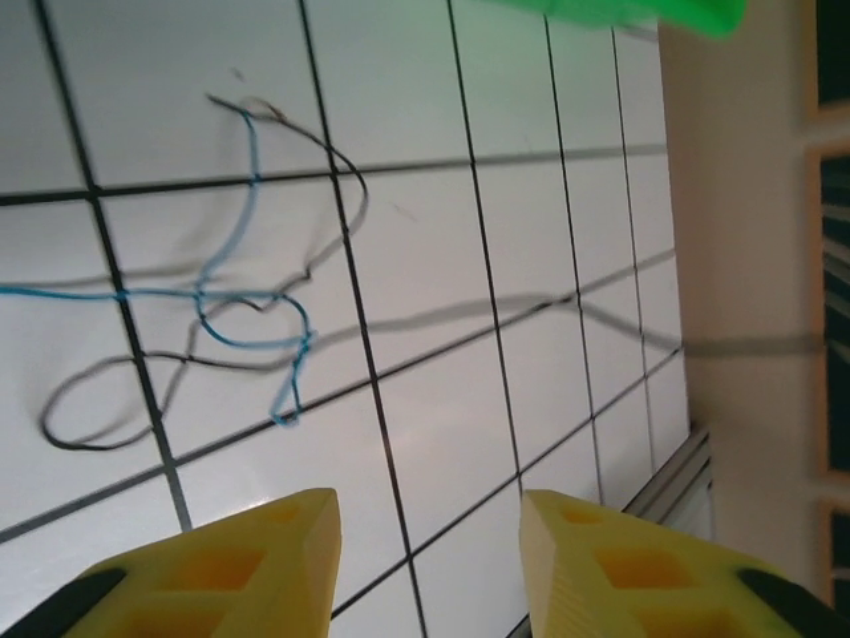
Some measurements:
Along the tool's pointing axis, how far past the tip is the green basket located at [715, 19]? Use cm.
That'd be 29.6 cm.
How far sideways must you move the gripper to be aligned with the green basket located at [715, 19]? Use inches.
Maybe 6.9 in to the right.
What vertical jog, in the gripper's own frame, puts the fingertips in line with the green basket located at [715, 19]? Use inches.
Move 3.8 in up.
